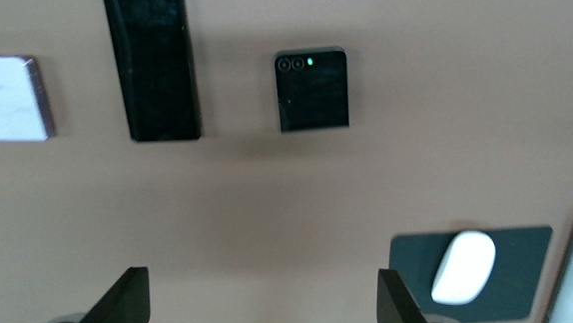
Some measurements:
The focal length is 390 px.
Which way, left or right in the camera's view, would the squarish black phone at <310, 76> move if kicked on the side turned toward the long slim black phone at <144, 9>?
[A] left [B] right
[B]
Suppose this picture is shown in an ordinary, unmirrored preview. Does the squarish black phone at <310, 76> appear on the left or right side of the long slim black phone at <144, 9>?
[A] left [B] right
[B]
